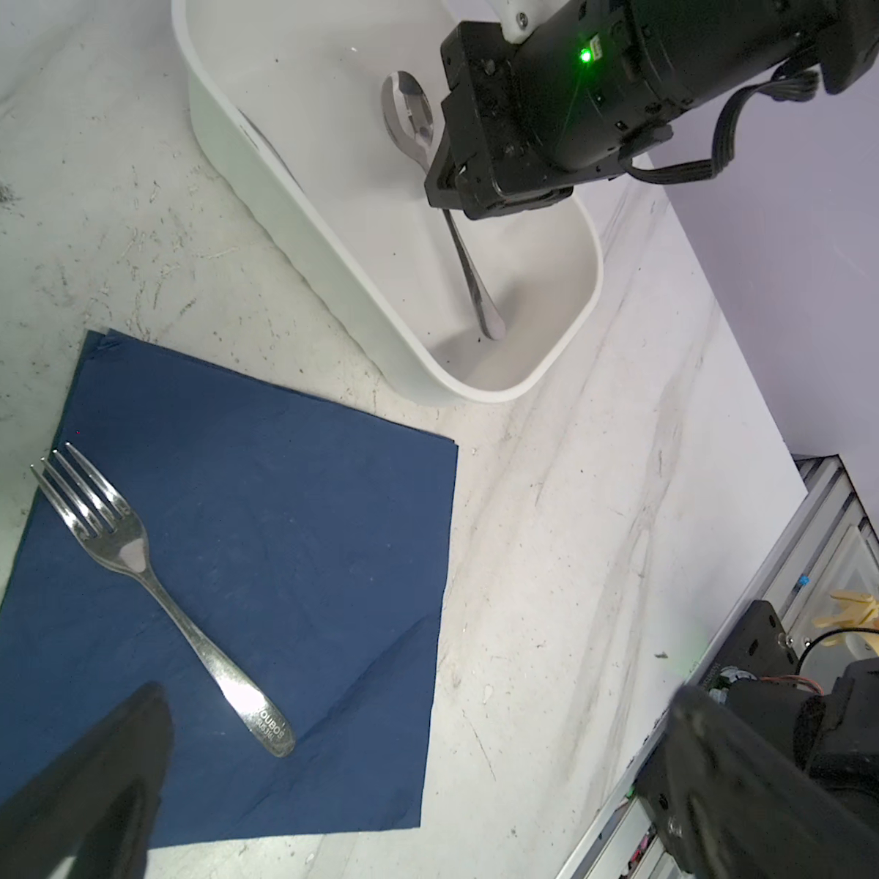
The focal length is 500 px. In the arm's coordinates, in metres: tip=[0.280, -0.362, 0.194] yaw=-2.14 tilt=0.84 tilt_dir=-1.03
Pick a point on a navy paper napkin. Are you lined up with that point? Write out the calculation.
Navy paper napkin: pixel (313, 533)
Spot straight below the gripper: (264, 633)
Gap right in the picture ≈ 0.022 m
Gap up in the picture ≈ 0.046 m
Picture right, in the arm's axes = (cos(yaw), sin(yaw)) = (cos(-2.14), sin(-2.14)) = (-0.539, -0.842)
Picture up, in the arm's axes = (-sin(yaw), cos(yaw)) = (0.842, -0.539)
Move = gap right × picture right + gap up × picture up = 0.022 × (-0.539, -0.842) + 0.046 × (0.842, -0.539) = (0.027, -0.043) m
New position = tip + move = (0.280, -0.362) + (0.027, -0.043) = (0.307, -0.405) m
Distance to move = √(0.027² + (-0.043)²) = 0.051 m
Lined up (within 0.02 m)? 0.051 ≥ 0.02, so no
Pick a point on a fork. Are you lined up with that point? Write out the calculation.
Fork: pixel (160, 587)
Spot straight below the gripper: (264, 633)
Gap right in the picture ≈ -0.048 m
Gap up in the picture ≈ 0.021 m
Picture right, in the arm's axes = (cos(yaw), sin(yaw)) = (cos(-2.14), sin(-2.14)) = (-0.539, -0.842)
Picture up, in the arm's axes = (-sin(yaw), cos(yaw)) = (0.842, -0.539)
Move = gap right × picture right + gap up × picture up = -0.048 × (-0.539, -0.842) + 0.021 × (0.842, -0.539) = (0.044, 0.029) m
New position = tip + move = (0.280, -0.362) + (0.044, 0.029) = (0.324, -0.333) m
Distance to move = √(0.044² + 0.029²) = 0.053 m
Lined up (within 0.02 m)? 0.053 ≥ 0.02, so no
